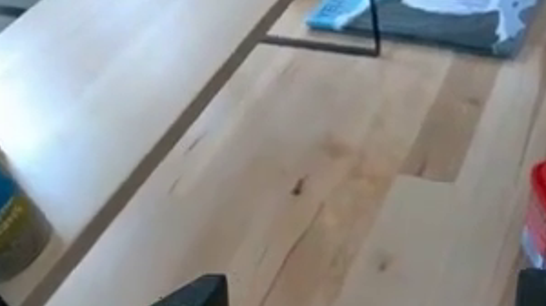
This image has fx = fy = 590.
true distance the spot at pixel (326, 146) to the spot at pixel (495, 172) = 14.0 cm
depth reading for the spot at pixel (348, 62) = 57.9 cm
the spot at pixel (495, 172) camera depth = 44.2 cm
